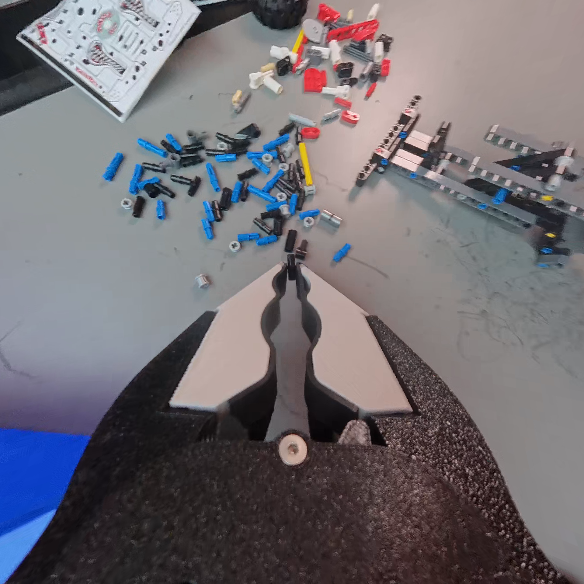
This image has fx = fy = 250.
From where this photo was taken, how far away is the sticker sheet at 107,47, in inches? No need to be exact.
8 in
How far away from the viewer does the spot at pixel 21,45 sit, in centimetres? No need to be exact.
21 cm
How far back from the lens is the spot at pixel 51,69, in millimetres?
209 mm
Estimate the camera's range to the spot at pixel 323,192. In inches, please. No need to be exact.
8 in
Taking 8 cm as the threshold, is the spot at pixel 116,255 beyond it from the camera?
Yes
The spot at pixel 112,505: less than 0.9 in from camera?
No
